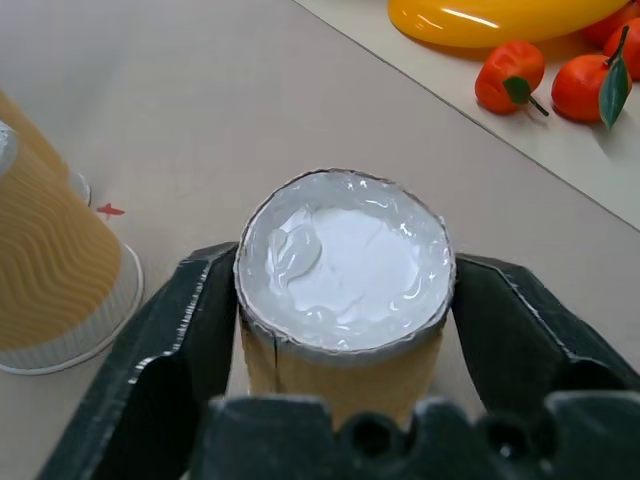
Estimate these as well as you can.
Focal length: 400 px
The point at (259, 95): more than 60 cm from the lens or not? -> No
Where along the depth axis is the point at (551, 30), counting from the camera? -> 28.1 cm
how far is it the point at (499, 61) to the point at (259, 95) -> 16.3 cm
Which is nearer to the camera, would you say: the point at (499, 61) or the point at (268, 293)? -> The point at (268, 293)
